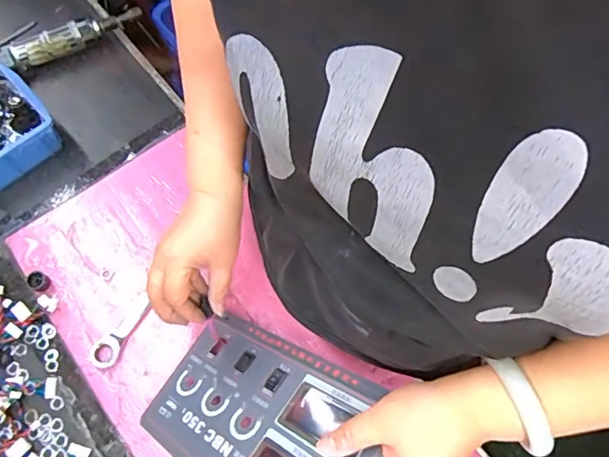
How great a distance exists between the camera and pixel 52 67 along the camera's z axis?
68.2 cm

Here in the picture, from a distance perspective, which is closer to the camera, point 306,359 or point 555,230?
point 555,230

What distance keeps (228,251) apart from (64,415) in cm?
26.1

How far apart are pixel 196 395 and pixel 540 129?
407mm

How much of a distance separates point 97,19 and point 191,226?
17.61 inches

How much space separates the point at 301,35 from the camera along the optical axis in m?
0.20

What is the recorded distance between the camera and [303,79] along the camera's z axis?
210mm

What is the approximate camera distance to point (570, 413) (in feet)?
1.05

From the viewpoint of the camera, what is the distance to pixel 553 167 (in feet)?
0.55

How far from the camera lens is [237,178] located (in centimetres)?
45.7

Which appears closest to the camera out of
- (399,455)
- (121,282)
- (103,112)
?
(399,455)

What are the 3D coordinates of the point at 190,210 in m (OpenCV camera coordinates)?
(-0.108, -0.017, 0.450)

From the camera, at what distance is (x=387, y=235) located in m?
0.25

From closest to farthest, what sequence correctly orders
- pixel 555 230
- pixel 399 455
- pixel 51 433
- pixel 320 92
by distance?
1. pixel 555 230
2. pixel 320 92
3. pixel 399 455
4. pixel 51 433

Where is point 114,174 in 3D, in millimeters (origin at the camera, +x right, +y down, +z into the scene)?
(-252, -72, 629)

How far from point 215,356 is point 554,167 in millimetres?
406

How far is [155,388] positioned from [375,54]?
17.59 inches

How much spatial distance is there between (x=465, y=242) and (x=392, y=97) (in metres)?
0.07

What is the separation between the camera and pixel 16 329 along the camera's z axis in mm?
527

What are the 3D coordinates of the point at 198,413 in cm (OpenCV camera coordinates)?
(-10.1, 17.5, 45.3)

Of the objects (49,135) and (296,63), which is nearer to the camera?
(296,63)

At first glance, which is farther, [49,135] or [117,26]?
[117,26]

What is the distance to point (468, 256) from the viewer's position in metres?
0.22
